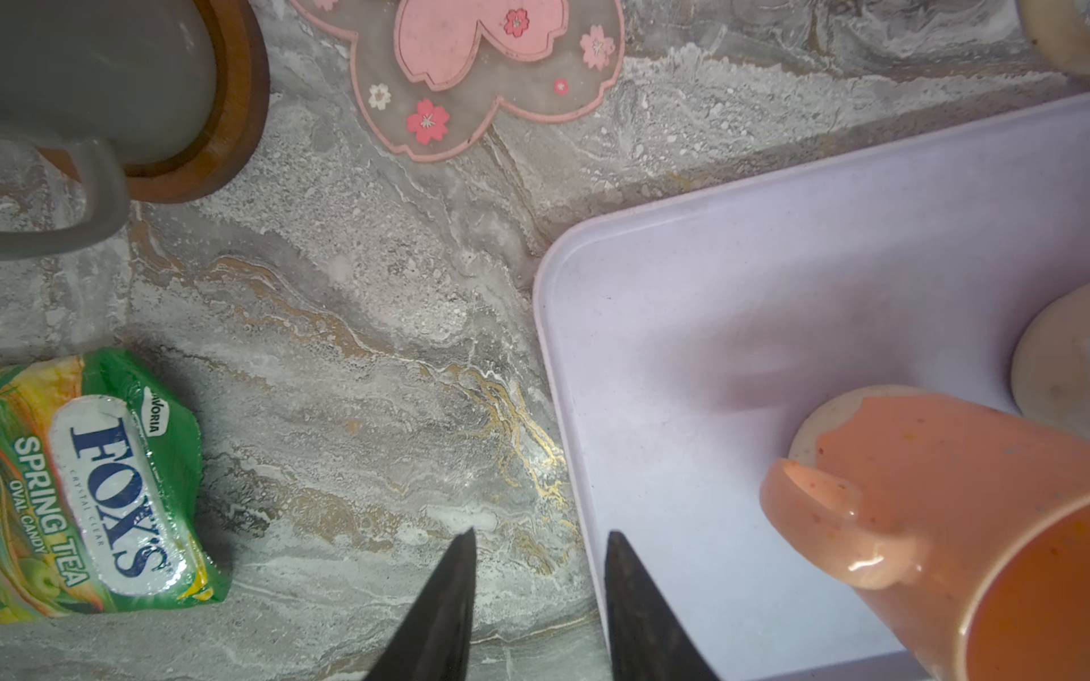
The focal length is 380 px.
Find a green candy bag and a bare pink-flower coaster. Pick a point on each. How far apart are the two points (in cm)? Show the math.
Green candy bag: pixel (100, 438), depth ~ 17.6 cm
Bare pink-flower coaster: pixel (448, 60), depth ~ 16.6 cm
Offset across the image ~ 22.7 cm
Depth offset = 17.6 - 16.6 = 1.0 cm
Total distance = sqrt(offset across the image**2 + depth offset**2) = sqrt(22.7**2 + 1.0**2) = 22.7 cm
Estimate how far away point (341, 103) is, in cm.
17.1
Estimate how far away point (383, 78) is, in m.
0.168
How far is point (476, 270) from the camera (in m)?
0.185
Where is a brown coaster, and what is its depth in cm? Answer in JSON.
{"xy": [183, 178], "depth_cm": 16.7}
